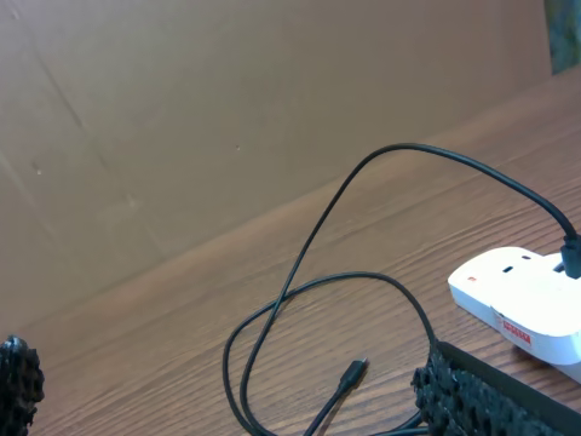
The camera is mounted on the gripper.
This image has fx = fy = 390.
<question>What distance is the power strip located at (558, 314) from the camera at?</question>
<answer>~9 in</answer>
<question>quick check: the power strip located at (558, 314) left or right of the tool tip</question>
<answer>right</answer>
